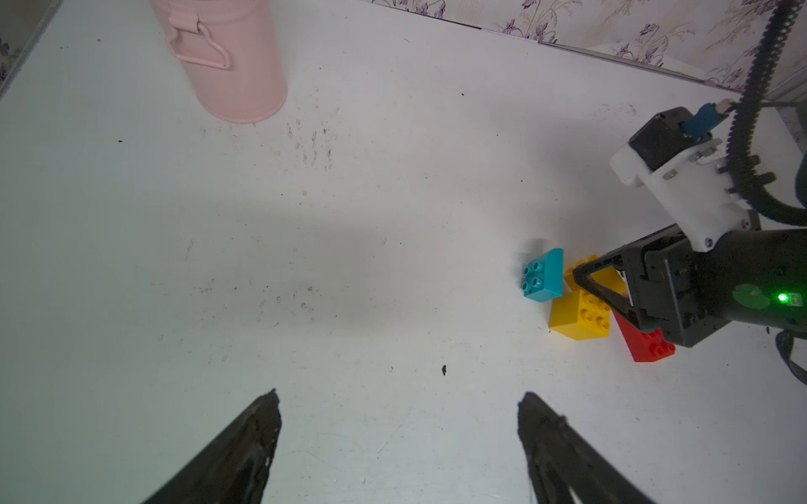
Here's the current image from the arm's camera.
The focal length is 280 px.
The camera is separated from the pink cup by 24.4 cm.
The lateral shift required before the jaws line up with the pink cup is 14.4 cm to the left.
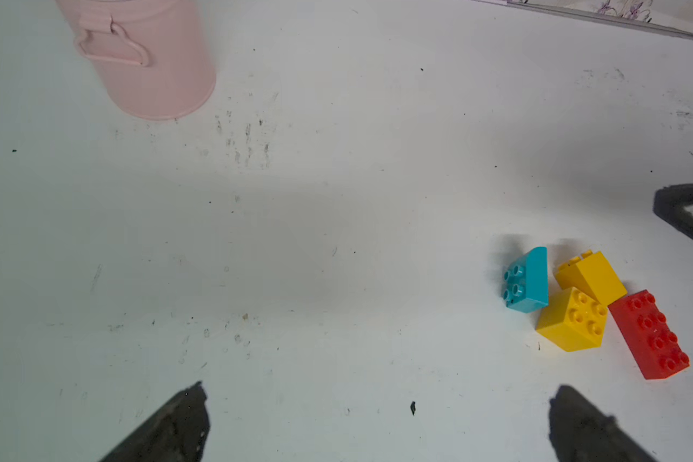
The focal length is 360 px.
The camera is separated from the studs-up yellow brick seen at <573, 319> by 28.2 cm.
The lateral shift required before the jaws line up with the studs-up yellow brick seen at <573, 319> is 15.1 cm to the right.
